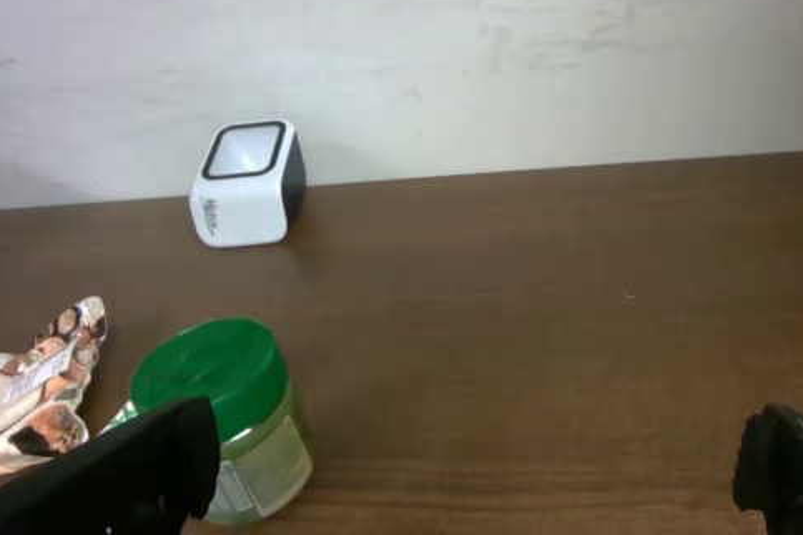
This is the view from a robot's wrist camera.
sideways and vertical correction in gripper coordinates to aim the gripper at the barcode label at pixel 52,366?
It's 28.5 cm to the left and 16.1 cm down.
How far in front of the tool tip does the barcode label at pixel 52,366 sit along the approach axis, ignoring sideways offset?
I'd say 21.8 cm.
